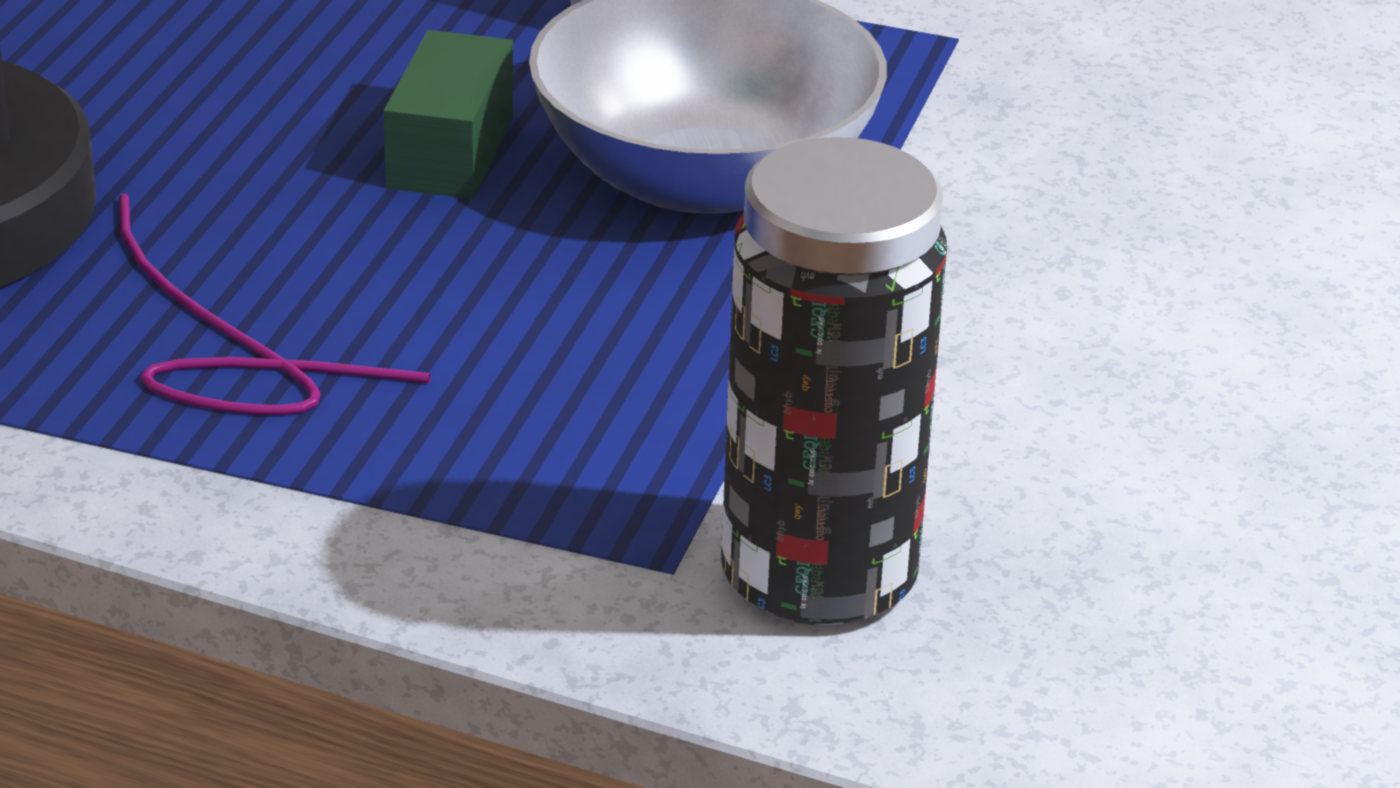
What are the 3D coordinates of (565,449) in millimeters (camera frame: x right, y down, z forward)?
(-47, 20, 1123)

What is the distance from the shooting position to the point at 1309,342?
3.920 ft

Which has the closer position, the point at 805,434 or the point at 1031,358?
the point at 805,434

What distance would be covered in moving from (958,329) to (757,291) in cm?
22.8

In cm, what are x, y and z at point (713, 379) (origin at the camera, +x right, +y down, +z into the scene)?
(0.5, -0.5, 116.1)

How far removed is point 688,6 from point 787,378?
357mm

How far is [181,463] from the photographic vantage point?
111.0cm

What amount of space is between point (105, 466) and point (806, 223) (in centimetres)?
29.0

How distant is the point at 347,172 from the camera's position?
1272 mm

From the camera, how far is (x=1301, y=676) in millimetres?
1035

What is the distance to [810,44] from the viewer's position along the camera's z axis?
1.299m

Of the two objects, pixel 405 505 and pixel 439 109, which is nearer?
pixel 405 505

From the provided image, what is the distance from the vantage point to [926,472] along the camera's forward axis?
1.037 metres

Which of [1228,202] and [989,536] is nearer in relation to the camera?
[989,536]

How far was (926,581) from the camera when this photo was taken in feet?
3.509

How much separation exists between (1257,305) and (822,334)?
297 mm

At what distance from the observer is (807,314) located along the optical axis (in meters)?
0.973
